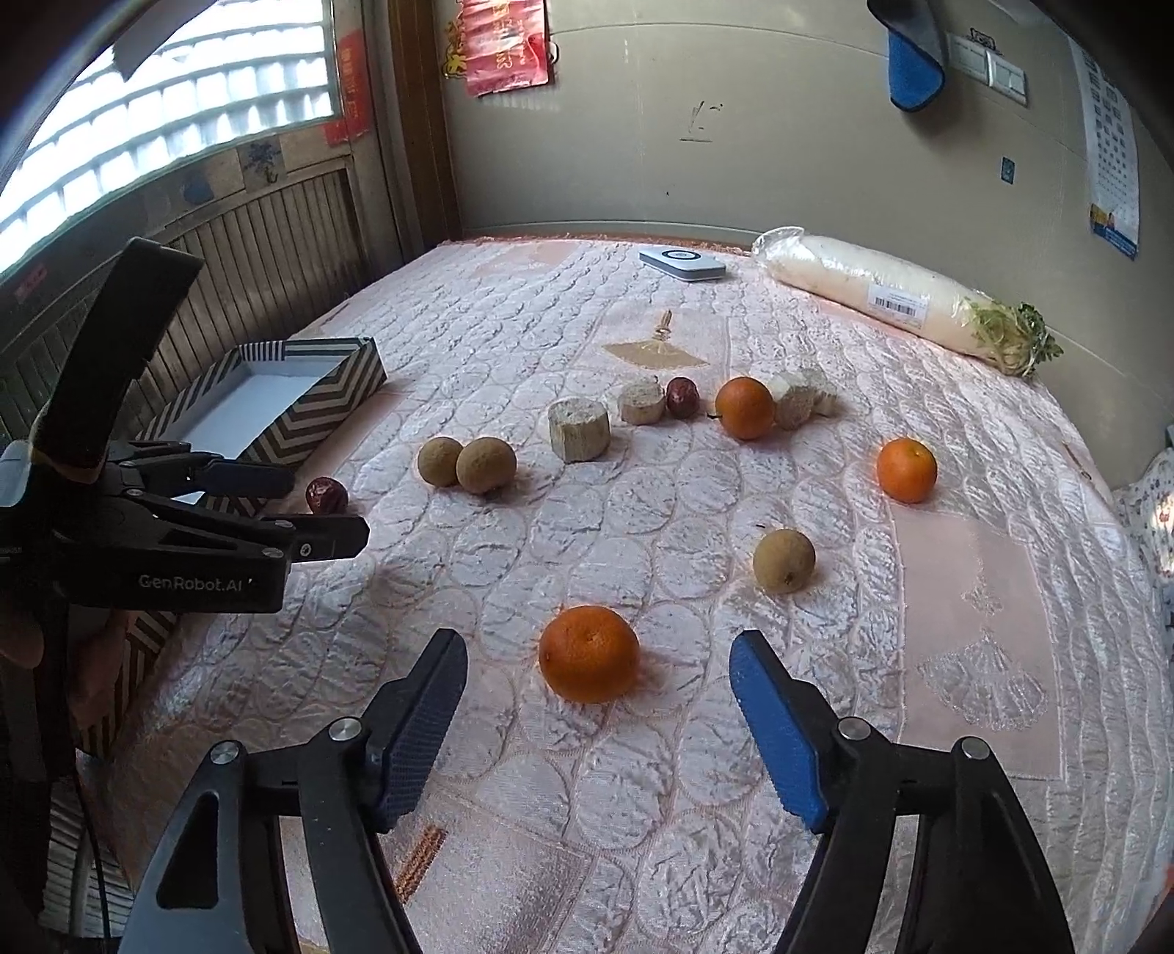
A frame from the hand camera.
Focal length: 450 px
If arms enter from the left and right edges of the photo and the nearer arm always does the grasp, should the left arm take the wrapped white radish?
No.
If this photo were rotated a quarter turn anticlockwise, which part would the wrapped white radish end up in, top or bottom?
Top.
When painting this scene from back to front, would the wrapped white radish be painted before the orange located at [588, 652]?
Yes.
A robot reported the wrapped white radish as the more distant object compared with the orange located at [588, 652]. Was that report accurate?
Yes.
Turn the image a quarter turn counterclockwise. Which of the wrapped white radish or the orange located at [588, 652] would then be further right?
The orange.
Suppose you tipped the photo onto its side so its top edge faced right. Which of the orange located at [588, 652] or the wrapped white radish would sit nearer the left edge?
The orange.
